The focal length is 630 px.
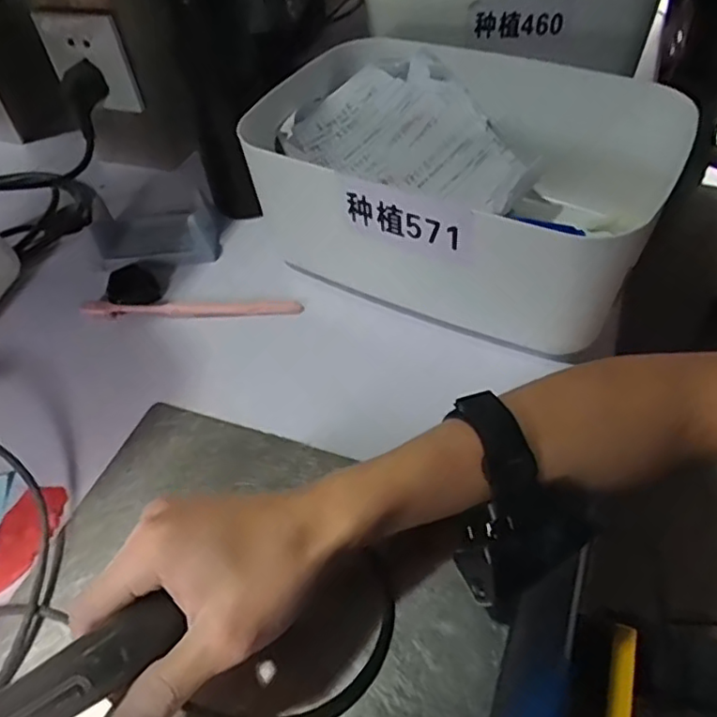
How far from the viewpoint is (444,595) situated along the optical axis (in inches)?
13.38

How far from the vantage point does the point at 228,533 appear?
279 millimetres

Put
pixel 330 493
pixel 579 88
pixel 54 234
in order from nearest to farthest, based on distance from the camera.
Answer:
pixel 330 493, pixel 579 88, pixel 54 234

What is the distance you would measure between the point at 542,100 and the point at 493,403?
280 mm

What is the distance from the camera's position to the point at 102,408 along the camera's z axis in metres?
0.452

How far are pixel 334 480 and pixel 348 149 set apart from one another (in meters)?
0.322

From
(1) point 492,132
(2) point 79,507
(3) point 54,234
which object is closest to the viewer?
(2) point 79,507

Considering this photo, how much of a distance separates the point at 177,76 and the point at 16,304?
22.0 centimetres

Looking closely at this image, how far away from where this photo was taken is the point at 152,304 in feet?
1.631

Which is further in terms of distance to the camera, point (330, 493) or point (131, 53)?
point (131, 53)

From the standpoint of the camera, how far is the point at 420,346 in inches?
18.29

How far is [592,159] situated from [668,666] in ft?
1.277

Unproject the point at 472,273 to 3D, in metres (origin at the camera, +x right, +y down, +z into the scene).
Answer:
(0.074, -0.055, 0.402)

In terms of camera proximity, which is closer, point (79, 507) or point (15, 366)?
point (79, 507)

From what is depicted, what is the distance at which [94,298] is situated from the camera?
0.499 m

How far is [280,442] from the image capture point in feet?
1.354

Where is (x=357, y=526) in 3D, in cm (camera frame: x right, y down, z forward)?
(-0.1, 7.9, 29.6)

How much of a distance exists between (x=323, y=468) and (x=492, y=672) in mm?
149

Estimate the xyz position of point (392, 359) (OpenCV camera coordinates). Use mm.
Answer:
(26, 1, 472)

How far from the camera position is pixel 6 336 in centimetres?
48.4

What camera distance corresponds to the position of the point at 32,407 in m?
0.450

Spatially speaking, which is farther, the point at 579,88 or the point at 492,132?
the point at 492,132

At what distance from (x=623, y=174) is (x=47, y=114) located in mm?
598
